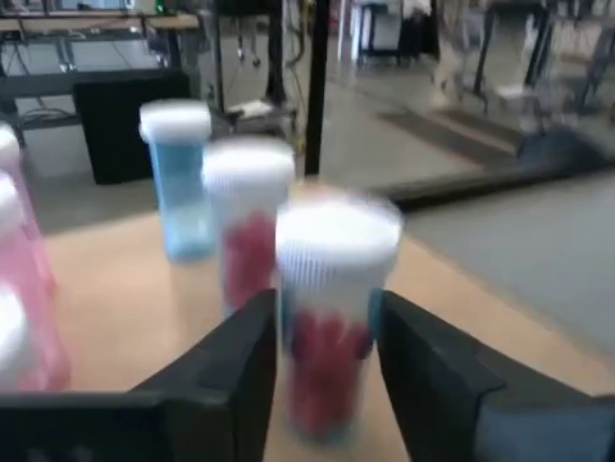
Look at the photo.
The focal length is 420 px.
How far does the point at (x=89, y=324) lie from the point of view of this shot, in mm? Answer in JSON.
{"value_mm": 146}
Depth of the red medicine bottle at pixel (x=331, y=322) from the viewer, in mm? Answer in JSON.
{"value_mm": 89}
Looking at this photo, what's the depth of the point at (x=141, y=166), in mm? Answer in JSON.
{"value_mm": 2335}
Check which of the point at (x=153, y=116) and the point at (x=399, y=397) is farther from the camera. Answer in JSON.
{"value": "point at (x=153, y=116)"}
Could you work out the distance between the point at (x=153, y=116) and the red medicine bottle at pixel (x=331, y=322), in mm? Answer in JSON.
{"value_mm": 117}
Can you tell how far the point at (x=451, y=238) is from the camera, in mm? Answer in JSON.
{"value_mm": 306}
